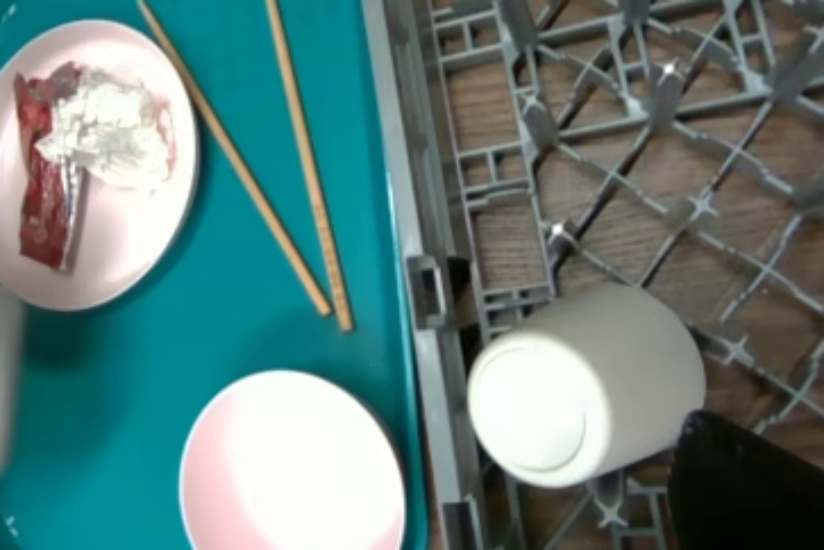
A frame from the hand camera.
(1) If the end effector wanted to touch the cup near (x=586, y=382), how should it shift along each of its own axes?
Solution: Right by 93 millimetres; down by 99 millimetres; forward by 132 millimetres
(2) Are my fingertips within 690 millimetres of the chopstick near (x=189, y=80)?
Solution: Yes
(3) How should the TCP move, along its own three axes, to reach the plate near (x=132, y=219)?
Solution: Left by 118 millimetres; down by 145 millimetres; forward by 339 millimetres
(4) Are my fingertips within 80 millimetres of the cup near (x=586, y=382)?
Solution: No
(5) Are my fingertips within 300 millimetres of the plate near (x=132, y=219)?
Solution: No
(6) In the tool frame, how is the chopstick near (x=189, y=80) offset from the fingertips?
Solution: Left by 82 millimetres; down by 66 millimetres; forward by 375 millimetres
